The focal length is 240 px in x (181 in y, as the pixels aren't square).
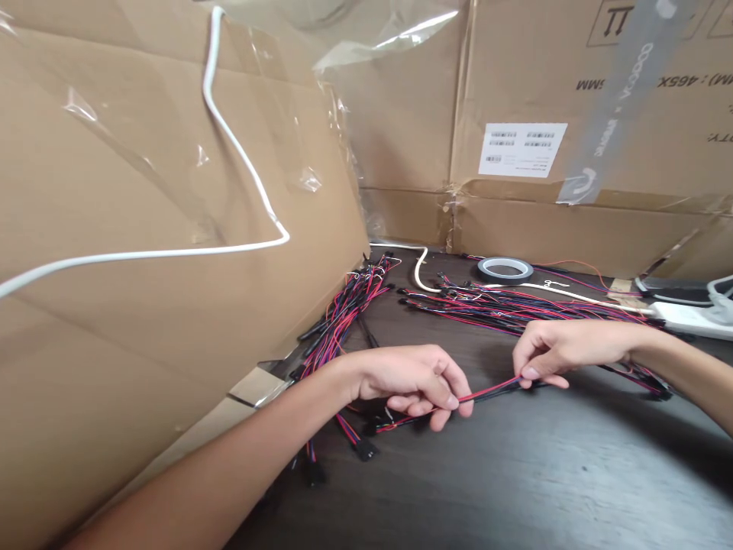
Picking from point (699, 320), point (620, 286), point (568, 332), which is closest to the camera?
point (568, 332)

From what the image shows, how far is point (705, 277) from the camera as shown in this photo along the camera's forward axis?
28.4 cm

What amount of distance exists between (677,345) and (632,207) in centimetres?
26.4

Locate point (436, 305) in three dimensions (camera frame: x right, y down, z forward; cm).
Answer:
(10.9, 6.3, 36.3)

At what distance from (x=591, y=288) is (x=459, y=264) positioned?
0.805 ft

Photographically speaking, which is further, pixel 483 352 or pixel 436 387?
pixel 483 352

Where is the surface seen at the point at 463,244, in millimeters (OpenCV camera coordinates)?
(200, -86, 469)

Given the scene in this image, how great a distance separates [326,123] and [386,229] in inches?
10.39

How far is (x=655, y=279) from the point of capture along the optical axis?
12.11 inches

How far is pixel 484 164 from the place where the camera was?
0.324 metres

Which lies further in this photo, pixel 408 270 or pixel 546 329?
pixel 408 270

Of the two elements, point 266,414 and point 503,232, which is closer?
point 266,414

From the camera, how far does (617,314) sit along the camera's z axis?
0.267 m

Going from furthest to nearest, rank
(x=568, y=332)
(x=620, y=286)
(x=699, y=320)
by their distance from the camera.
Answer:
(x=620, y=286)
(x=699, y=320)
(x=568, y=332)

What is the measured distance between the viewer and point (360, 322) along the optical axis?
1.236 ft

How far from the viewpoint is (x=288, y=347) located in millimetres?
344

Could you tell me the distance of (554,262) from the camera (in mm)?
398

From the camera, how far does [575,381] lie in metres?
0.224

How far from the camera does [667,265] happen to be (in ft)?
0.942

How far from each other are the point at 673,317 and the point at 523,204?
0.993ft

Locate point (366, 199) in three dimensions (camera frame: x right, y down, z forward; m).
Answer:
(0.004, -0.196, 0.486)

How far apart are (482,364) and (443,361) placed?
0.286 ft

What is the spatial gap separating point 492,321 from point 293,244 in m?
0.294
